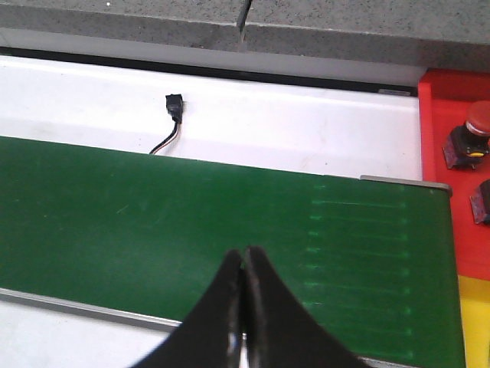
Q1. alignment move for the red tray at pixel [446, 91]?
a) 0.24 m left and 0.00 m up b) 0.24 m right and 0.00 m up
A1. b

Q2. Give me the side offset to the green conveyor belt, measured from the fingertips.
a) 0.12 m right b) 0.12 m left
A2. b

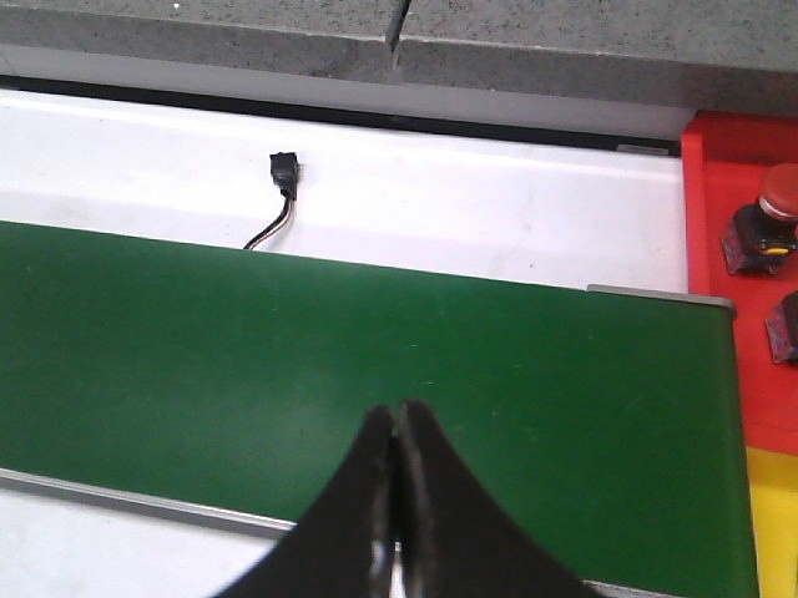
Q3. alignment move for the red tray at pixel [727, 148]?
a) 0.24 m left and 0.00 m up b) 0.24 m right and 0.00 m up
A3. b

Q4. Give me the side offset to the red button, measured from the fingertips.
a) 0.22 m right b) 0.22 m left
A4. a

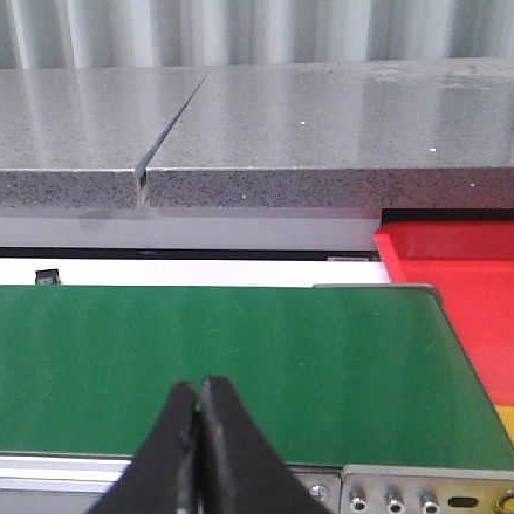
Q5. Give me the side offset to the green conveyor belt, measured from the fingertips.
a) 0.07 m right b) 0.07 m left
A5. a

